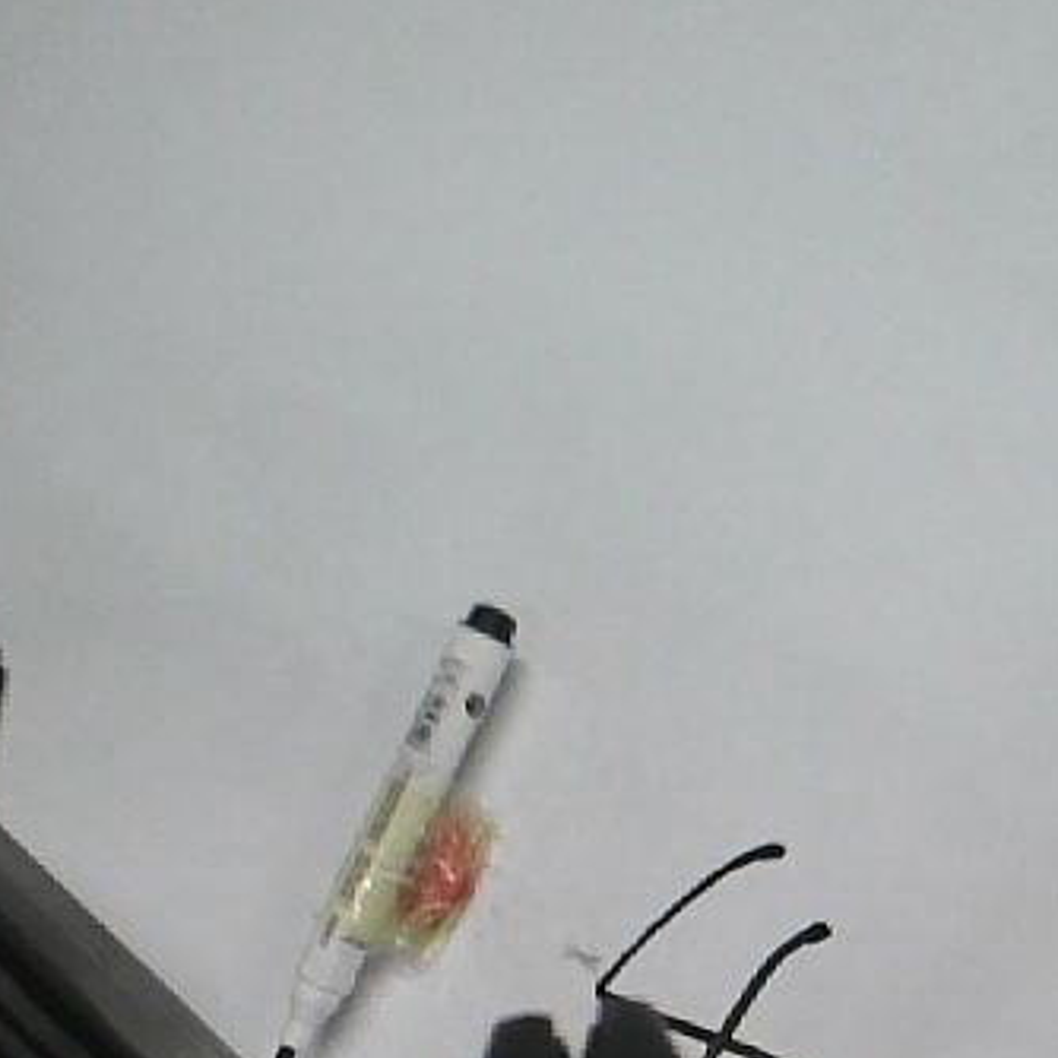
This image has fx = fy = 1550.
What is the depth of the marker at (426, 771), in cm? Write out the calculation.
Physical size ≈ 12.3 cm
Endpoints: (309, 1041), (498, 609)
Size in the image = √((498 - 309)² + (1041 - 609)²) = 472 px
Distance from the camera = focal length × physical size / size in the image = 1550 × 12.3 / 472 = 40.4 cm
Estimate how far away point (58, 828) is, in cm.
48.9
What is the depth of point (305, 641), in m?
0.46
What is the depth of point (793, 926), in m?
0.35
